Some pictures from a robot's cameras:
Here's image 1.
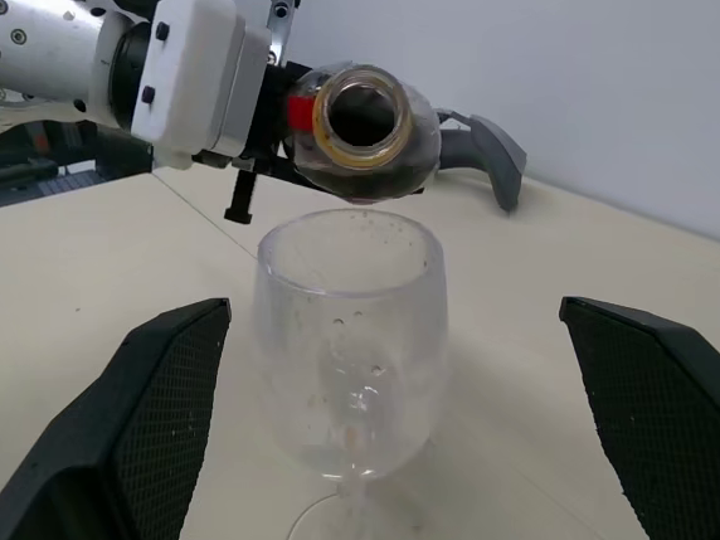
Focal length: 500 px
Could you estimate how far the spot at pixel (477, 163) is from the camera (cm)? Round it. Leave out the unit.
59
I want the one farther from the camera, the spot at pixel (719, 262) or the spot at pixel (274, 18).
spot at pixel (719, 262)
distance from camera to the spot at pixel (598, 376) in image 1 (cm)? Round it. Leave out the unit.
9
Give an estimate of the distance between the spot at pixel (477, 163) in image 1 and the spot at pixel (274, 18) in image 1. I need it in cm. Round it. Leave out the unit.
42
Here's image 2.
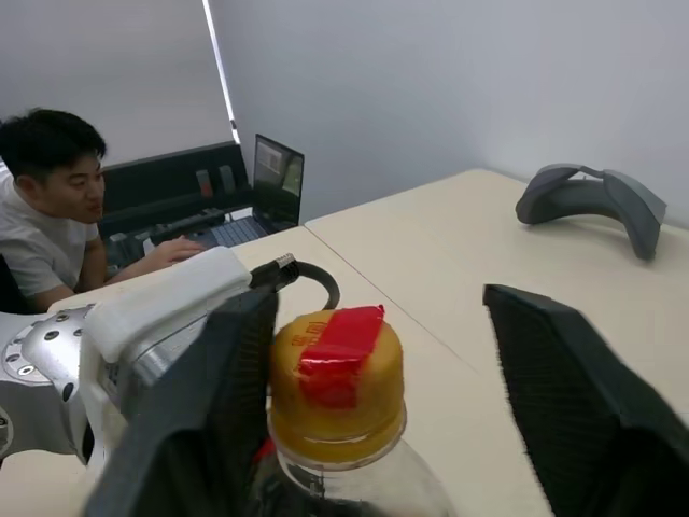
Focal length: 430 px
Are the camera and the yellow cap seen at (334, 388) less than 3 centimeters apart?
no
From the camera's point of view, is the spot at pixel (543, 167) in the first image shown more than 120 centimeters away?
no
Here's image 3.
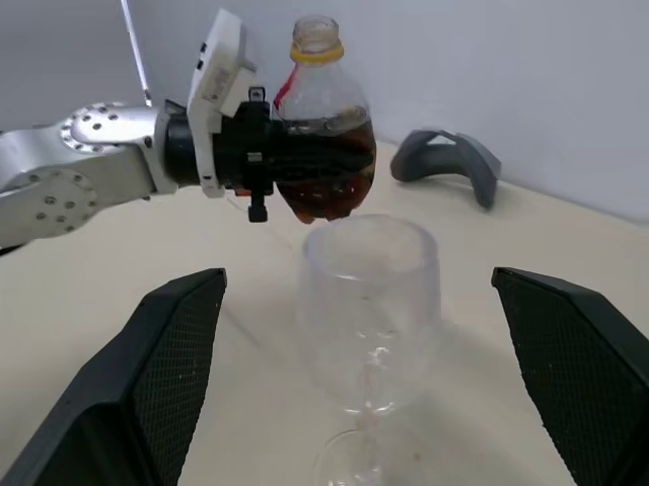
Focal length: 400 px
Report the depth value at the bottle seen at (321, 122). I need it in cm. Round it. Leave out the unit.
25
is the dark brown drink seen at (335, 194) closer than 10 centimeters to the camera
no
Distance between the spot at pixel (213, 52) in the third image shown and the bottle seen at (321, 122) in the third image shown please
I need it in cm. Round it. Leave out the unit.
8
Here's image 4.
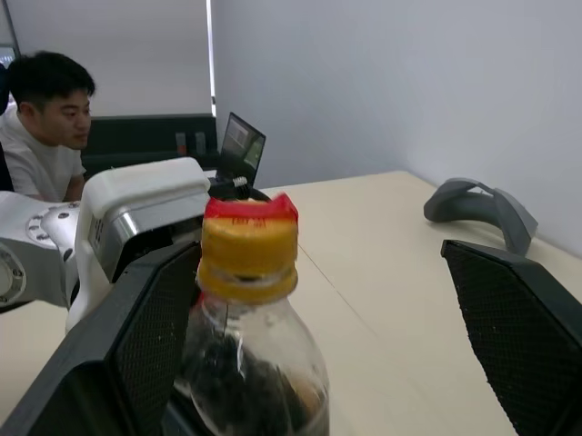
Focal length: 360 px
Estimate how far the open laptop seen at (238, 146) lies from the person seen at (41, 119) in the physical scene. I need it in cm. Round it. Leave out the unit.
49
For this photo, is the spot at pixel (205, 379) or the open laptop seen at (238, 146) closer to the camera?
spot at pixel (205, 379)
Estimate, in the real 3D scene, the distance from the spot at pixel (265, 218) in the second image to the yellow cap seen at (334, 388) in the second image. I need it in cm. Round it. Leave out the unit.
93
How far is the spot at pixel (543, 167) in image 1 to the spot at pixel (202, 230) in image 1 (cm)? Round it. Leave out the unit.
41
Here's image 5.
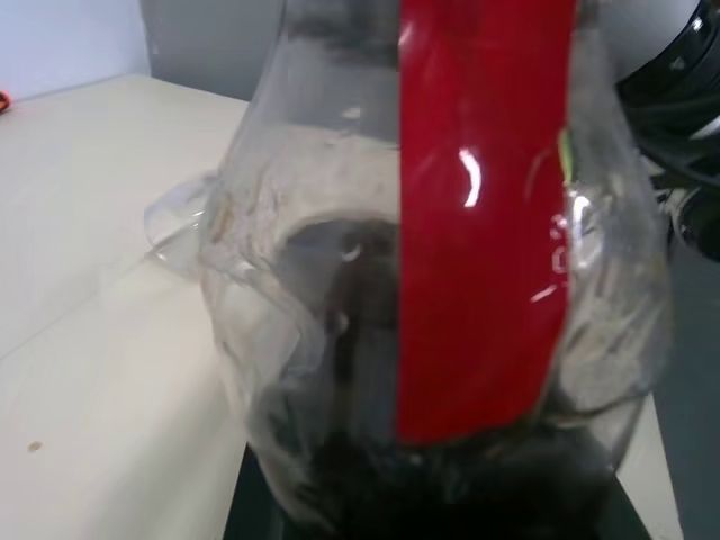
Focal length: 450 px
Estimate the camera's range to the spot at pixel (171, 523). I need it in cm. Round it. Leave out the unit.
20
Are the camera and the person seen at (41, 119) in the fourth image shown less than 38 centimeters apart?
no
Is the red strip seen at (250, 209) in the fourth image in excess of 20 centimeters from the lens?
no
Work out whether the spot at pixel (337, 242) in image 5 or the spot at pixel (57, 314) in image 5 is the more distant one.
spot at pixel (57, 314) in image 5
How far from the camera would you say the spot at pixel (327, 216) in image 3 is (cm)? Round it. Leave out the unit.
30
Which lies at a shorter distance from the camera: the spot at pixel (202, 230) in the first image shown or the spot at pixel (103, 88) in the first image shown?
spot at pixel (103, 88) in the first image shown
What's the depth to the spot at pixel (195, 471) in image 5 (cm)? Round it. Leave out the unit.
22
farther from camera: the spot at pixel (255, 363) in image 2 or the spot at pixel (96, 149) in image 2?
spot at pixel (96, 149) in image 2
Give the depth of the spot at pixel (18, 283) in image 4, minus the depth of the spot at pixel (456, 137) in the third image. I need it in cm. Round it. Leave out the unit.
-33
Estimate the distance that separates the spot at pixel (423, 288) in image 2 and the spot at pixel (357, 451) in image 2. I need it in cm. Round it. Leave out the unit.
42
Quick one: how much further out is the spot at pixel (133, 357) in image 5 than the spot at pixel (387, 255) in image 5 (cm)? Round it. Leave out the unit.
15
